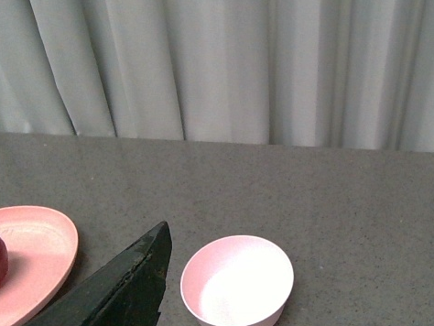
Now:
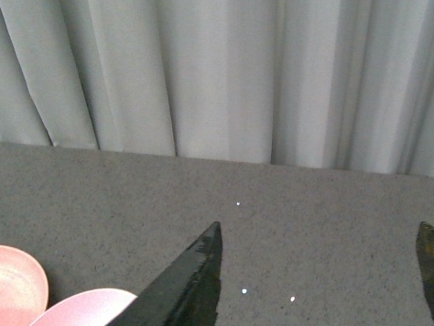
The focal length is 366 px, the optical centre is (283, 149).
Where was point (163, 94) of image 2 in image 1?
[171, 84]
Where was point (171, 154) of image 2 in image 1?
[180, 138]
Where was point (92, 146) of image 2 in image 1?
[111, 134]
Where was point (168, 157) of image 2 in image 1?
[177, 141]
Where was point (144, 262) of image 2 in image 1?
[156, 221]
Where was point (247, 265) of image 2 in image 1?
[245, 221]
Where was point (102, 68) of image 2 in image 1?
[118, 61]
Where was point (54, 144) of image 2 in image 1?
[77, 133]
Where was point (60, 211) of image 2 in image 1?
[85, 185]
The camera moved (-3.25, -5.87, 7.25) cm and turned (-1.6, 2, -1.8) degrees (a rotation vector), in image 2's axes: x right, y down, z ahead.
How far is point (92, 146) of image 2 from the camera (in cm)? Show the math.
In image 1: (111, 134)
Lens distortion: small
Corrected for the turn = (111, 134) rotated by (1.6, -2, 1.8) degrees = (96, 118)
Disparity in y = 118 - 146 = -28 px
Pixels from centre = 118 - 149 = -31 px
Depth = (focal length * move down - pixels from centre * move ahead) / disparity = (366 * (-5.87) - (-31) * 7.25) / (-28) = (-2148.42 - (-224.75)) / (-28) = -1923.67 / (-28) = 68.7 cm
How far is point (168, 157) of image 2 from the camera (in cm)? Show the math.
In image 1: (177, 141)
Lens distortion: small
Corrected for the turn = (177, 141) rotated by (1.6, -2, 1.8) degrees = (163, 127)
Disparity in y = 127 - 157 = -30 px
Pixels from centre = 127 - 149 = -22 px
Depth = (focal length * move down - pixels from centre * move ahead) / disparity = (366 * (-5.87) - (-22) * 7.25) / (-30) = (-2148.42 - (-159.5)) / (-30) = -1988.92 / (-30) = 66.3 cm
